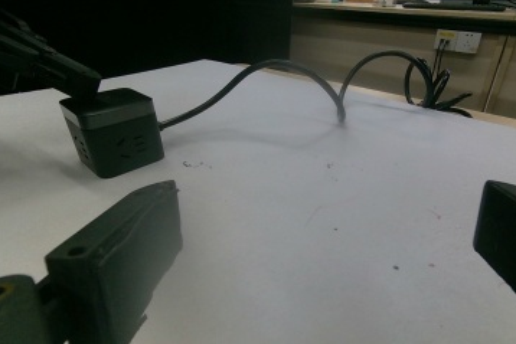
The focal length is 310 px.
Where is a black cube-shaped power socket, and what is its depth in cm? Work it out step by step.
Position in the image: (118, 134)
Edges: (73, 141), (156, 121)
Apparent size = √((156 - 73)² + (141 - 121)²) = 85 px
Actual size ≈ 7.0 cm
Depth = focal length · actual size / apparent size = 310 · 7.0 / 85 = 25.5 cm
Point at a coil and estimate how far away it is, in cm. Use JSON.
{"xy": [430, 81], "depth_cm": 43.0}
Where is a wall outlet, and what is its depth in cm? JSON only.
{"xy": [459, 41], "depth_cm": 128.6}
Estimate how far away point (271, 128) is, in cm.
35.7
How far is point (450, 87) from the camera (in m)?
1.400
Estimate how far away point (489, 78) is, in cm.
129.9
